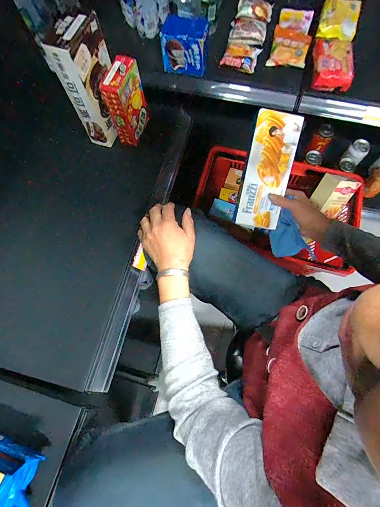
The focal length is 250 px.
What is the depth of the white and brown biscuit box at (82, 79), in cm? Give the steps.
Endpoints: (63, 15), (107, 147)
Physical size ≈ 29.7 cm
Size in the image = sqrt((107 - 63)^2 + (147 - 15)^2) = 139 px
Distance = focal length * physical size / size in the image = 250 * 29.7 / 139 = 53.4 cm
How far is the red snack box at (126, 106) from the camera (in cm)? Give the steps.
Endpoints: (115, 57), (136, 146)
Physical size ≈ 20.7 cm
Size in the image = sqrt((136 - 115)^2 + (146 - 57)^2) = 91 px
Distance = focal length * physical size / size in the image = 250 * 20.7 / 91 = 56.9 cm
